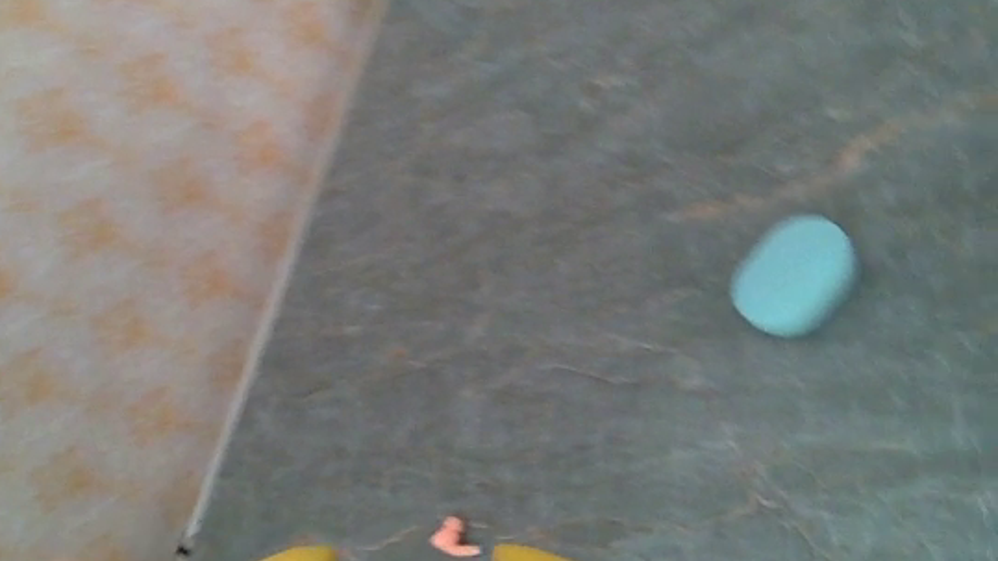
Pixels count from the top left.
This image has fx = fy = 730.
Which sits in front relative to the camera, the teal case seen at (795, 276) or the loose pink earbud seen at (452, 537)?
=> The teal case sits closer.
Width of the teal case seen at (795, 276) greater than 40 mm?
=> yes
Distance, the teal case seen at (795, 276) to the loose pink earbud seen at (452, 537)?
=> Somewhere around 9.7 in.
